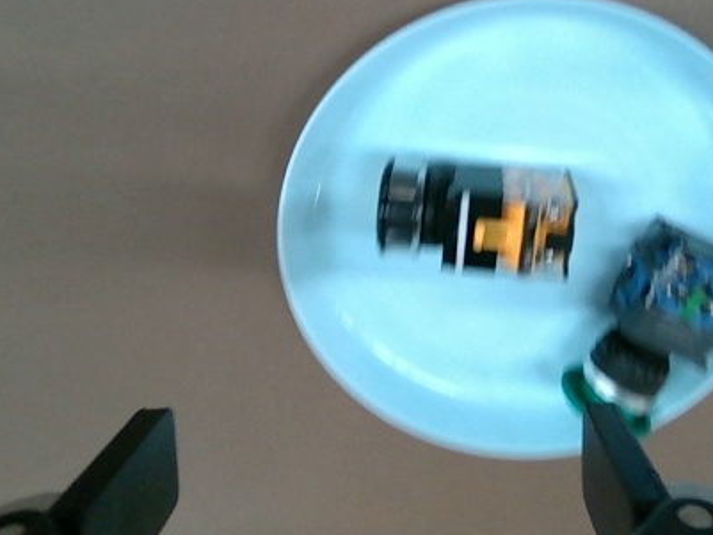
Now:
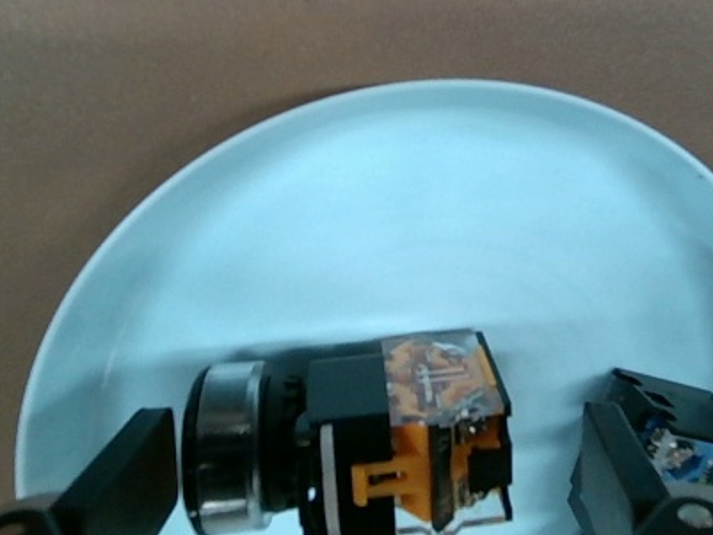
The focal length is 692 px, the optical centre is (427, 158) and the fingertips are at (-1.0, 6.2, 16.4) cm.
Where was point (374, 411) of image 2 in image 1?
[494, 190]
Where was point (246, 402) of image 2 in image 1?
[417, 182]
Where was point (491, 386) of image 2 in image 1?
[568, 195]
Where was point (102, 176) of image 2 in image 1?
[347, 32]
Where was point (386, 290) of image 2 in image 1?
[512, 130]
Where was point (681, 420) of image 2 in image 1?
[692, 245]
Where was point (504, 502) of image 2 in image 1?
[564, 268]
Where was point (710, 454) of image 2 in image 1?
[706, 268]
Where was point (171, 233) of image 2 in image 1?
[384, 73]
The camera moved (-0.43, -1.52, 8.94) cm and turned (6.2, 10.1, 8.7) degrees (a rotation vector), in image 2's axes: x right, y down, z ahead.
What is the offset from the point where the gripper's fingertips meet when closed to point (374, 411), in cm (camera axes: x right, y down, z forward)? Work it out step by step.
Same point in image 1: (494, 190)
Lens distortion: small
Corrected for the turn = (494, 190) rotated by (-6.2, -10.1, -8.7) degrees = (382, 264)
Parallax in y = 264 - 411 = -147 px
Pixels from centre = 264 - 158 = 106 px
Depth = (focal length * move down - pixels from centre * move ahead) / parallax = (692 * (-1.52) - 106 * 8.94) / (-147) = (-1051.84 - 947.64) / (-147) = -1999.48 / (-147) = 13.6 cm
Right of the camera = (x - centre x) * depth / focal length = (374 - 427) * 13.6 / 692 = -1.0 cm
Down from the camera = (y - centre y) * depth / focal length = (411 - 158) * 13.6 / 692 = 5.0 cm
From the fingertips = (right, down, depth) - fingertips = (-1.0, 5.0, 13.6) - (-1.0, 6.2, 16.4) = (0.0, -1.2, -2.8) cm
Between the fingers? maybe
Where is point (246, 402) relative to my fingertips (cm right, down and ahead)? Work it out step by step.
Same point in image 1: (417, 182)
Lens distortion: small
Corrected for the turn = (417, 182) rotated by (-6.2, -10.1, -8.7) degrees = (303, 269)
Parallax in y = 269 - 402 = -133 px
Pixels from centre = 269 - 158 = 111 px
Depth = (focal length * move down - pixels from centre * move ahead) / parallax = (692 * (-1.52) - 111 * 8.94) / (-133) = (-1051.84 - 992.34) / (-133) = -2044.18 / (-133) = 15.4 cm
Right of the camera = (x - centre x) * depth / focal length = (246 - 427) * 15.4 / 692 = -4.0 cm
Down from the camera = (y - centre y) * depth / focal length = (402 - 158) * 15.4 / 692 = 5.4 cm
From the fingertips = (right, down, depth) - fingertips = (-4.0, 5.4, 15.4) - (-1.0, 6.2, 16.4) = (-3.0, -0.8, -1.0) cm
Between the fingers? maybe
